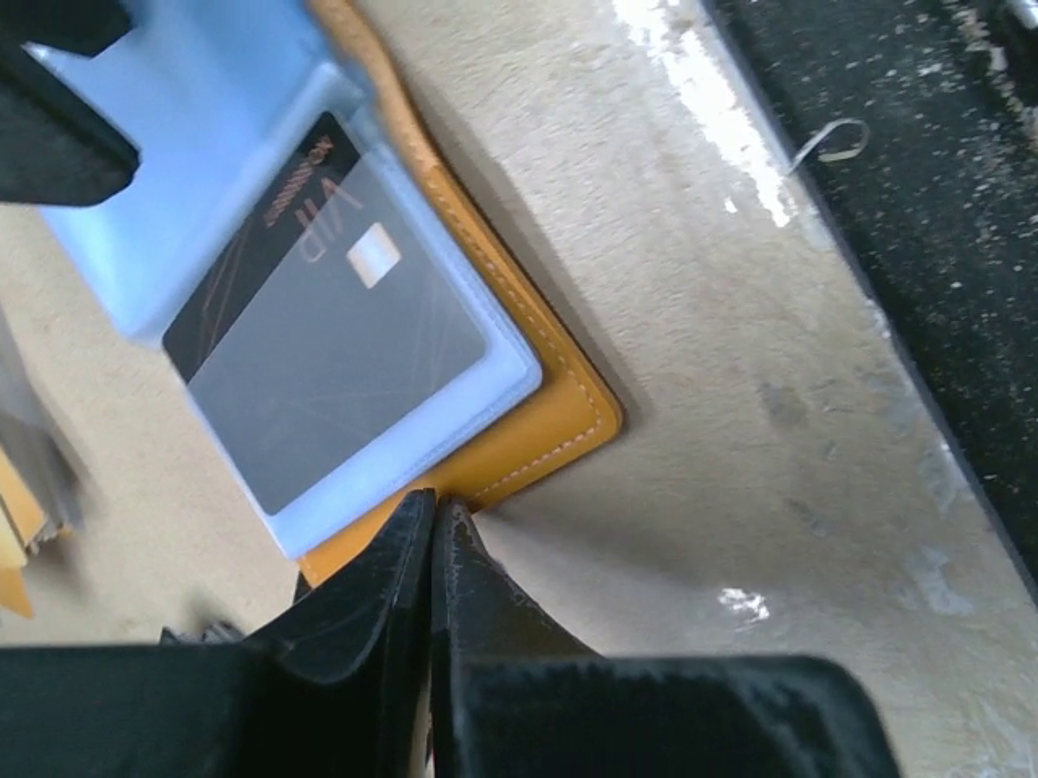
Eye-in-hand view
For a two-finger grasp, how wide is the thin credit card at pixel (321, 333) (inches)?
2.1 inches
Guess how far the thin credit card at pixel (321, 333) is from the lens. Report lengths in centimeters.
14.3 centimeters
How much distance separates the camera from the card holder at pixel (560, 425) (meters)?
0.129 meters
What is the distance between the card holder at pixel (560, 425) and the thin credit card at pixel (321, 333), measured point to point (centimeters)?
5.3 centimeters
